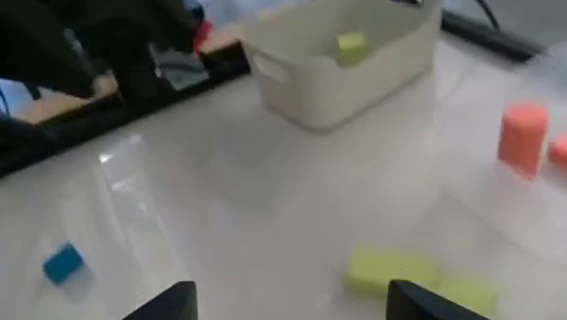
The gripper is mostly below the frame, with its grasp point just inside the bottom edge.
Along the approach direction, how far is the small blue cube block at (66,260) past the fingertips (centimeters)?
27.2 centimeters
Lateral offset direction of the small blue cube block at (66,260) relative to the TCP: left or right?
Left
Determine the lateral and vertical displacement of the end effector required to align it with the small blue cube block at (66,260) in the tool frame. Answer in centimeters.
Left 17.8 centimeters; down 11.5 centimeters
